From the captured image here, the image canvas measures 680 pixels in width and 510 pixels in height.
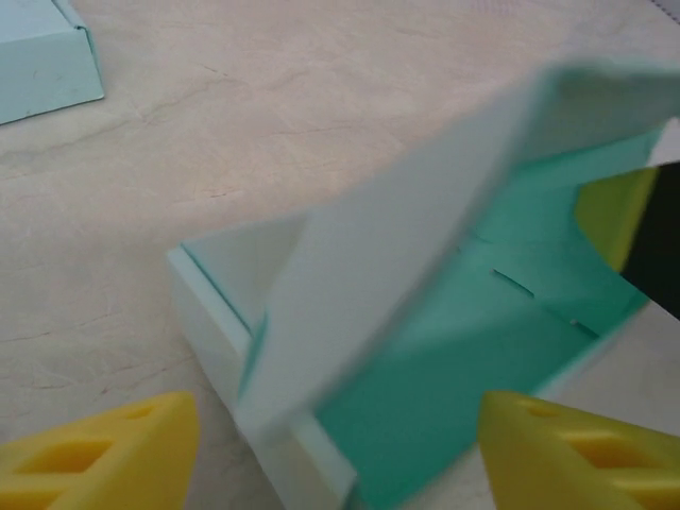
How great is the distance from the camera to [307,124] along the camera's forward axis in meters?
0.274

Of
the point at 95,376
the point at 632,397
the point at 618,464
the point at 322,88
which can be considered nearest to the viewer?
the point at 618,464

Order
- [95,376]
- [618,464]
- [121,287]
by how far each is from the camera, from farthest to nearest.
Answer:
1. [121,287]
2. [95,376]
3. [618,464]

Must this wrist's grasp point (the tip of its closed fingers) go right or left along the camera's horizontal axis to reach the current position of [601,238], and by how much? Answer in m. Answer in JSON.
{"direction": "right", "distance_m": 0.091}

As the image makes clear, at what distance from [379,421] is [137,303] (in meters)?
0.116

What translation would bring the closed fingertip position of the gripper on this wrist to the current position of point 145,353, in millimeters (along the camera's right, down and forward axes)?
(-79, 5, 79)

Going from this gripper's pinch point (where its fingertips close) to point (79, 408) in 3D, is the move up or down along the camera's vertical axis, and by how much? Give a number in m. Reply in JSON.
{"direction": "down", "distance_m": 0.022}

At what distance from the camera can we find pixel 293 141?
0.262 metres

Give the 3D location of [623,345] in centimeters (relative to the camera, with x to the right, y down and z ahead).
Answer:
(15.8, 4.9, 22.6)

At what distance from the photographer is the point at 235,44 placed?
30.8 centimetres

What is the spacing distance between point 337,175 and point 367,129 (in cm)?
5.3

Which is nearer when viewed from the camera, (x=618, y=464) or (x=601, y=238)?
(x=618, y=464)

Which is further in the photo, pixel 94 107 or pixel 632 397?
pixel 94 107

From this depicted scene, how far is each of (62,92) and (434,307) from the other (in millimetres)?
232

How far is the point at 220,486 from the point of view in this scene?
0.498ft

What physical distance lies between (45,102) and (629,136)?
0.913 feet

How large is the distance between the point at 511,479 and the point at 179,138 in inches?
9.24

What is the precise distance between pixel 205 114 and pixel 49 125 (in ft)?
0.279

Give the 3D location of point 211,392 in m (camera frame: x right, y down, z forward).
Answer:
(-0.050, 0.055, 0.169)

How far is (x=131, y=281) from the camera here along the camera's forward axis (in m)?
0.189

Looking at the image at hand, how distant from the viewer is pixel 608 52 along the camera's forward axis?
442 millimetres

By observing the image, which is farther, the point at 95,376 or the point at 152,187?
the point at 152,187

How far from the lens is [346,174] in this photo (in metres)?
0.255

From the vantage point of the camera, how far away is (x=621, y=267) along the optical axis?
0.133 meters

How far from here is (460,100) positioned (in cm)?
32.8

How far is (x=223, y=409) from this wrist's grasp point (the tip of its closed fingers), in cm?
9.0

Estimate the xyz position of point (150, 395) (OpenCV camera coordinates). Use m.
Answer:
(-0.072, 0.055, 0.164)
